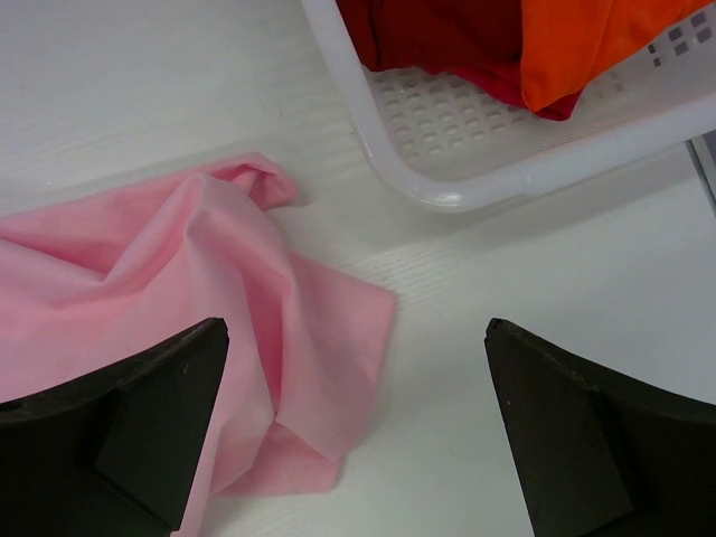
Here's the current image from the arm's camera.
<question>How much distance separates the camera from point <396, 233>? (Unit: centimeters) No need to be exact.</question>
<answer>about 28 centimeters</answer>
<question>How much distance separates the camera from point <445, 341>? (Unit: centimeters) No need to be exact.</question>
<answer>about 28 centimeters</answer>
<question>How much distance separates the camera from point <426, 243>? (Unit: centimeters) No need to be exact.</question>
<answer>about 29 centimeters</answer>
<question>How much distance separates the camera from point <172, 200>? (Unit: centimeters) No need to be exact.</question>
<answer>about 23 centimeters</answer>
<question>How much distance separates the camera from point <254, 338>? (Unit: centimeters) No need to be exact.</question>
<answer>about 19 centimeters</answer>
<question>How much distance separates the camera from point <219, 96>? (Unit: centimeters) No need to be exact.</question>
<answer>about 28 centimeters</answer>
